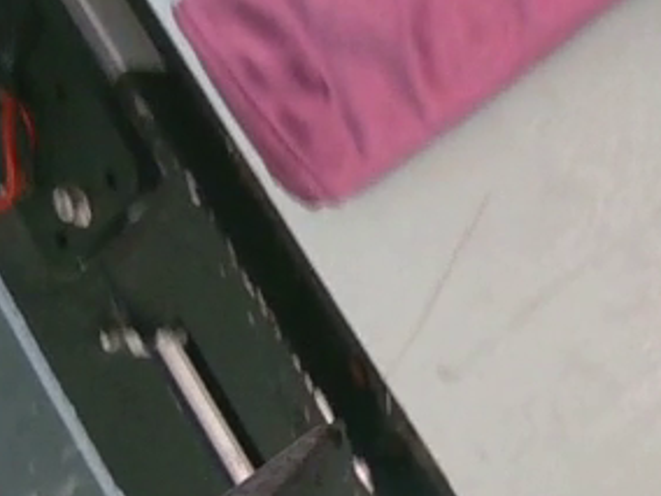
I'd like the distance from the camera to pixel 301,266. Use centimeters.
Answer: 37.2 cm
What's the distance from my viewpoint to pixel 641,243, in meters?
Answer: 0.279 m
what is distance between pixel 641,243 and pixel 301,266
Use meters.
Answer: 0.135 m
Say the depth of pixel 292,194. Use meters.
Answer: 0.343 m
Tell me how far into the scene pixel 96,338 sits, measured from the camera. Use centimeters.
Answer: 43.1 cm
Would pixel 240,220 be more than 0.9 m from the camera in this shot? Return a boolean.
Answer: False
